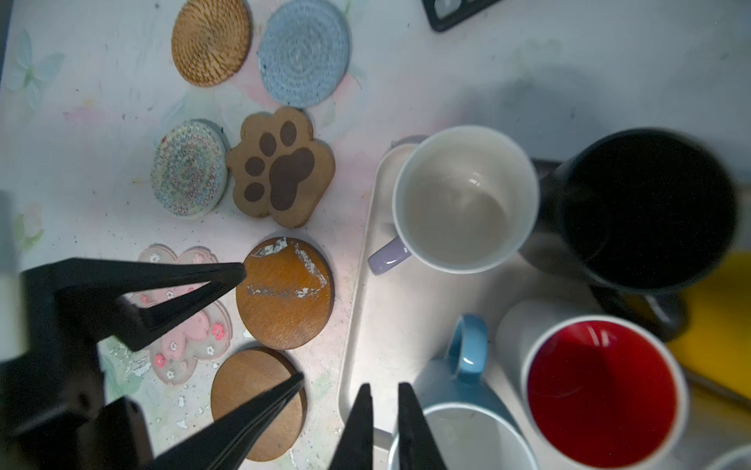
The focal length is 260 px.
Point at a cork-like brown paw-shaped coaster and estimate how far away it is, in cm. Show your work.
Position in the image: (280, 163)
Endpoints: (250, 216), (306, 118)
Apparent size = sqrt((306 - 250)^2 + (216 - 118)^2) = 113 px
Actual size ≈ 11.7 cm
Distance from the camera = focal length * actual size / apparent size = 260 * 11.7 / 113 = 26.9 cm
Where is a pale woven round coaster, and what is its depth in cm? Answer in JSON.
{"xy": [212, 23], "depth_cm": 30.9}
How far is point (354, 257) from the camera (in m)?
0.27
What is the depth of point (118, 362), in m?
0.34
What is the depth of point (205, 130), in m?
0.31
